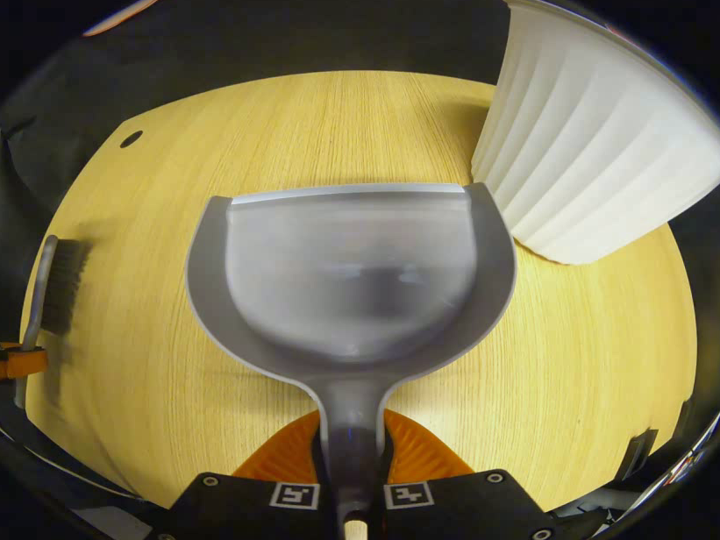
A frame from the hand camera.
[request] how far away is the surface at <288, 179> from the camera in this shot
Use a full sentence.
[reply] The distance between the lens and the surface at <288, 179> is 26.3 centimetres.
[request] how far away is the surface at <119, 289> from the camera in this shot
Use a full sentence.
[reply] From where the picture was taken, the surface at <119, 289> is about 21.9 centimetres away.
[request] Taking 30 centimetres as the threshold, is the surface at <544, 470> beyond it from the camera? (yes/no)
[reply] No
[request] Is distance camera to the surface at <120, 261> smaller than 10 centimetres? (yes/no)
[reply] No
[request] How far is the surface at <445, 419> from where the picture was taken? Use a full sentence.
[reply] The distance from the camera to the surface at <445, 419> is 16.7 centimetres.
